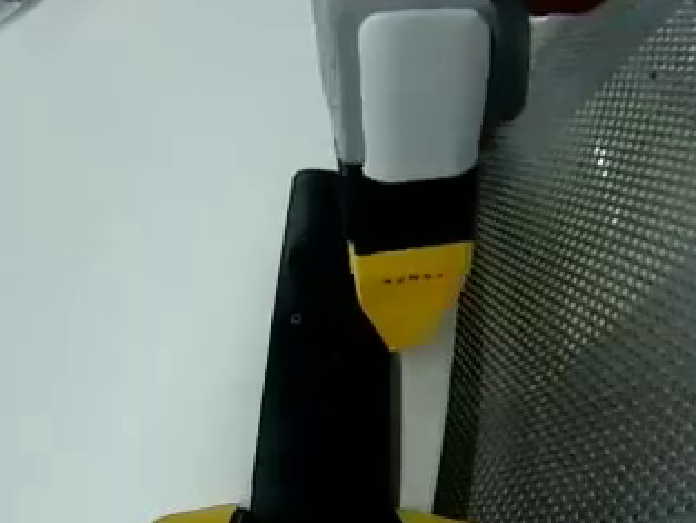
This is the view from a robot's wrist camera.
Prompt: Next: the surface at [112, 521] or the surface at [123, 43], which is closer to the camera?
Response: The surface at [112, 521]

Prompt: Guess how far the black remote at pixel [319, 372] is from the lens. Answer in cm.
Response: 13.1 cm

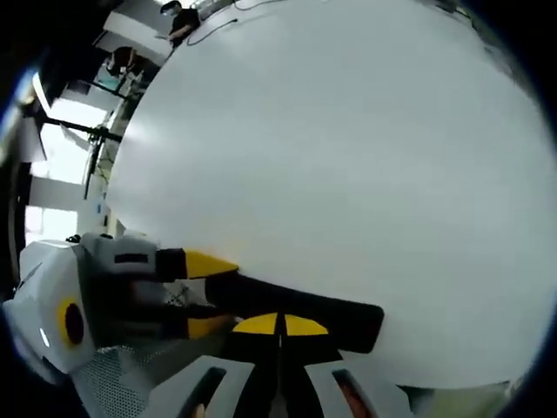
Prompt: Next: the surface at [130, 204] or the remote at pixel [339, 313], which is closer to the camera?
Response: The remote at pixel [339, 313]

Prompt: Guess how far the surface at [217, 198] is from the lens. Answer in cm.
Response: 18.1 cm

